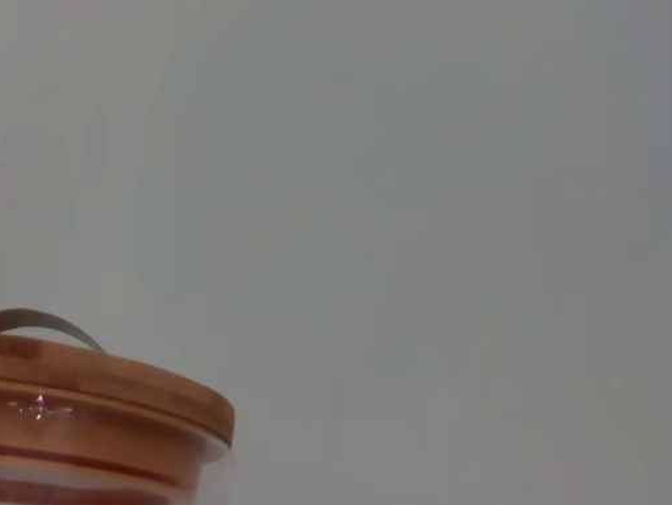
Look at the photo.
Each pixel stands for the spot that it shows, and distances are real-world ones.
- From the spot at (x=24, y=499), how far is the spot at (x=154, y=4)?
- 32.5 centimeters or so.
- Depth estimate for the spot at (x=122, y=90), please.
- Its depth is about 48.8 centimeters.
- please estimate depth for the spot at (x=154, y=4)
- Roughly 50.4 centimeters.
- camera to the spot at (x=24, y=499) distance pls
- 29.1 centimeters or so.
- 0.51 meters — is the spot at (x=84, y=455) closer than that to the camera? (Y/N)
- Y
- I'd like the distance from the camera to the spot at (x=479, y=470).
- Around 39.6 centimeters.
